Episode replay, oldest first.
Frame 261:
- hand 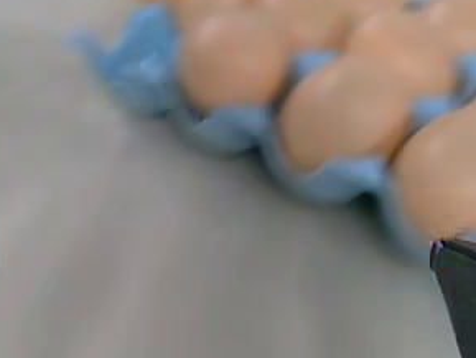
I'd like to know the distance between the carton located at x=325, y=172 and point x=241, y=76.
Approximately 1.9 in.
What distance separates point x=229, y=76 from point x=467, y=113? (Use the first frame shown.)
Approximately 3.2 in.
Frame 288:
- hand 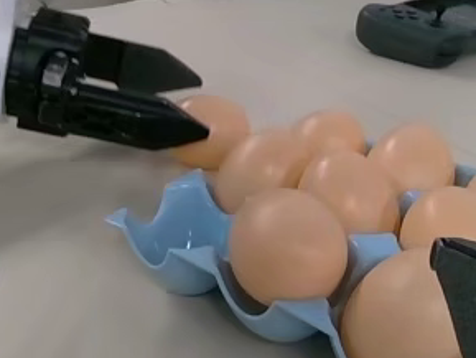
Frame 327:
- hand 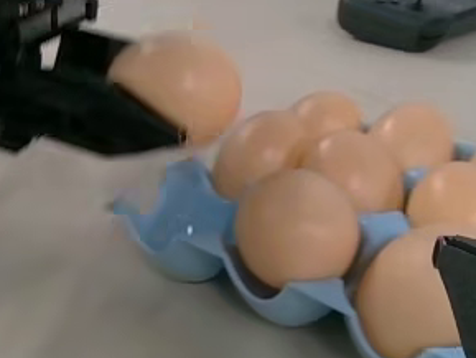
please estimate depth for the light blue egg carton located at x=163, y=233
Approximately 10.3 in.
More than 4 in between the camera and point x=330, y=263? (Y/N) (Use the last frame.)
Y.
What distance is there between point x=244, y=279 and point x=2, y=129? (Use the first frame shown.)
Approximately 5.1 in.
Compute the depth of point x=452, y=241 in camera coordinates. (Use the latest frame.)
Approximately 4.2 in.
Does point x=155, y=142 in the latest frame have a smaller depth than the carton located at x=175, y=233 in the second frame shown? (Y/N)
Y.
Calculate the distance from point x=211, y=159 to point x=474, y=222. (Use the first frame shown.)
Approximately 4.1 in.
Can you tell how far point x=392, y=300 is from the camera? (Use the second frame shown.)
Approximately 8.3 in.
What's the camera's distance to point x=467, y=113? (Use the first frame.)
Approximately 8.6 in.
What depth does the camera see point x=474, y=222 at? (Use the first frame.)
Approximately 7.9 in.
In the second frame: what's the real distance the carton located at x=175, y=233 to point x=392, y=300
Approximately 4.0 in.
